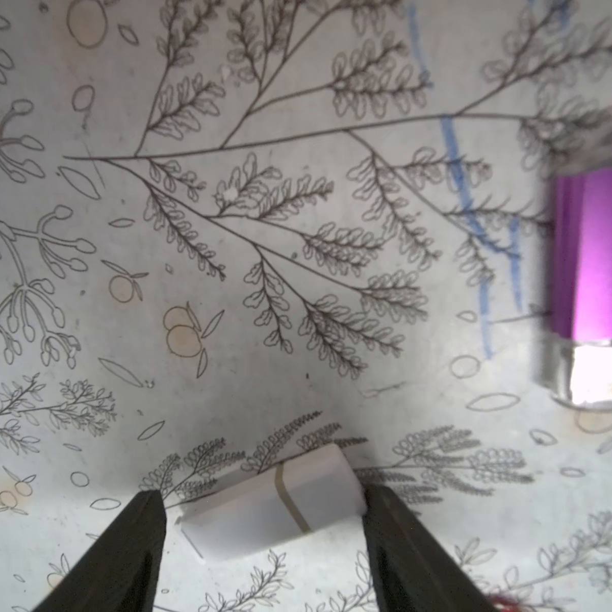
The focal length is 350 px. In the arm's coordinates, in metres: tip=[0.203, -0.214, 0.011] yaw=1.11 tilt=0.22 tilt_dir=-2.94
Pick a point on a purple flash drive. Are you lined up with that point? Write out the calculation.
Purple flash drive: pixel (596, 200)
Going straight down, the gripper lands at: (257, 502)
Error right in the image: about 0.061 m
Error up in the image: about 0.075 m
Image right, in the arm's axes = (cos(yaw), sin(yaw)) = (cos(1.11), sin(1.11)) = (0.445, 0.896)
Image up, in the arm's axes = (-sin(yaw), cos(yaw)) = (-0.896, 0.445)
Move = error right * image right + error up * image up = 0.061 * (0.445, 0.896) + 0.075 * (-0.896, 0.445) = (-0.040, 0.088) m
New position = tip + move = (0.203, -0.214) + (-0.040, 0.088) = (0.163, -0.126) m
Distance to move = sqrt((-0.040)^2 + 0.088^2) = 0.097 m
Lined up (within 0.02 m)? 0.097 >= 0.02, so no
